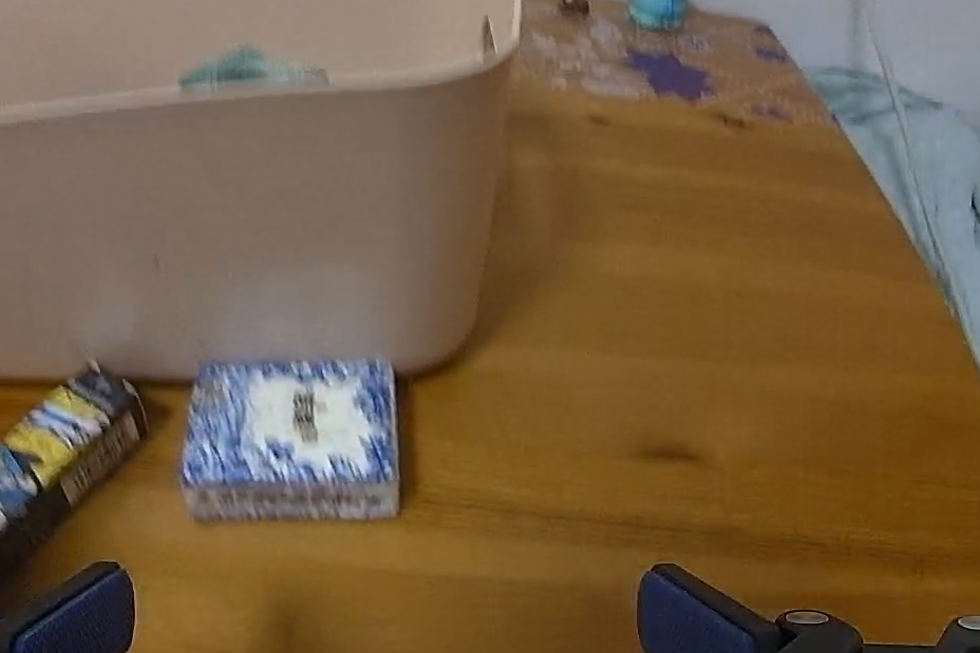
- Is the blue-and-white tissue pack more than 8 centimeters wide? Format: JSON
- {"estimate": false}
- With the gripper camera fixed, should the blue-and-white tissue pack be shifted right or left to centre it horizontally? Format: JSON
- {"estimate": "right"}
